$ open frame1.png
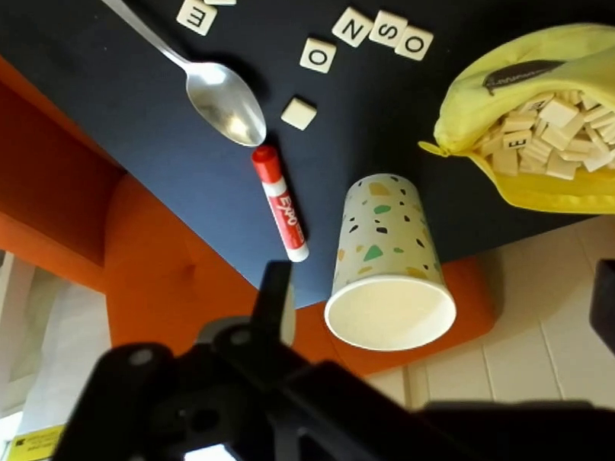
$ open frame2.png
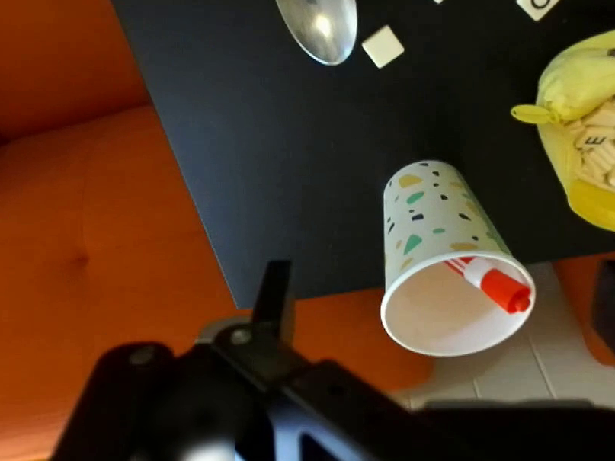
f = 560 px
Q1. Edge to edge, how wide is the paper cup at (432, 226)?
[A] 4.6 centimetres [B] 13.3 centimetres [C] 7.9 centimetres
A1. [C]

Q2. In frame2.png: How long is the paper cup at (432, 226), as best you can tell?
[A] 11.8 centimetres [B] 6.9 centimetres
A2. [A]

